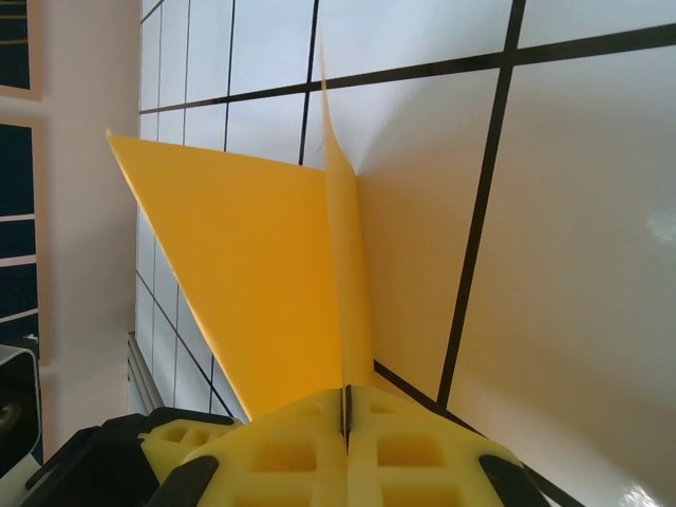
**Let me know the depth of the surface at (321, 229). Give it in meters.**
About 0.155 meters.

**Would you say the surface at (270, 207) or the surface at (120, 131) is farther from the camera?**
It's the surface at (120, 131).

**Less than 0.07 meters between the lens and the surface at (427, 38)? Reply YES or NO.**
NO

**please estimate depth for the surface at (407, 280)
Give it in meters.**
The depth is 0.136 meters.

**depth from camera for the surface at (174, 324)
Give it in meters.**
I'd estimate 0.390 meters.

**What is the direct line distance between the surface at (270, 207) and the surface at (321, 229)? Give it in meters.**
The distance is about 0.022 meters.

**Tell me the distance between the camera and the surface at (187, 354). Give it in meters.**
Looks like 0.358 meters.

